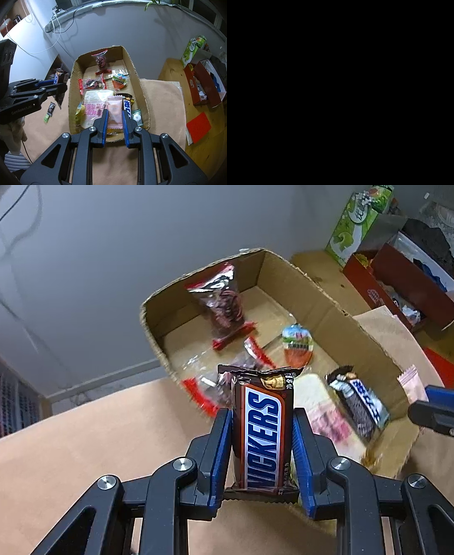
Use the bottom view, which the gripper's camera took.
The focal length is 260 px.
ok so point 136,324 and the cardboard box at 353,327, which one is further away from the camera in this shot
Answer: Point 136,324
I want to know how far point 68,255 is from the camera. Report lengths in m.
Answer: 0.431 m
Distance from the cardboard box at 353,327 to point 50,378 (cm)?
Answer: 92.0 cm
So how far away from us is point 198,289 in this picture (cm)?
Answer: 23.9 cm
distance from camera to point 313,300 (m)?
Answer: 0.258 m
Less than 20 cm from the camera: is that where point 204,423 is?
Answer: No
